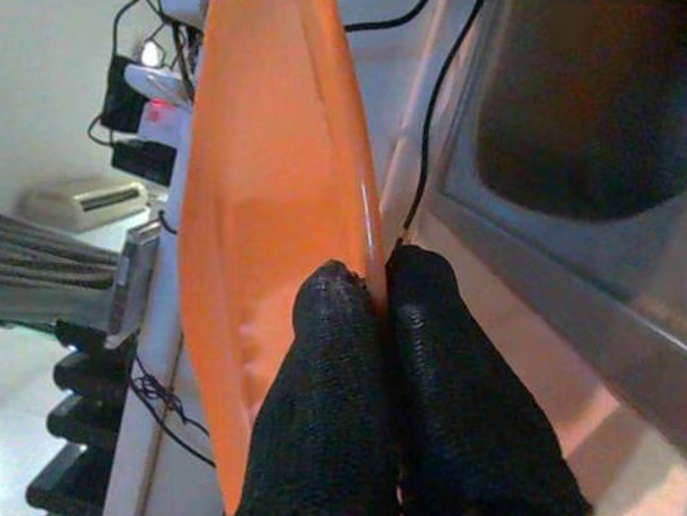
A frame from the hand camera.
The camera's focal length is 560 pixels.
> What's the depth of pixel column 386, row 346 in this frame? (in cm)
The depth is 8.2 cm.
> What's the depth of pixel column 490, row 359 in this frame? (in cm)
The depth is 6.9 cm.
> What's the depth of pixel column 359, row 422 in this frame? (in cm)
The depth is 6.3 cm.
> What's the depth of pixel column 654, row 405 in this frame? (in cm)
The depth is 13.0 cm.
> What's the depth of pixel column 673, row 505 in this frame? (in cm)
The depth is 11.9 cm.
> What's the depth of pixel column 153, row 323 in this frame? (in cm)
The depth is 55.9 cm.
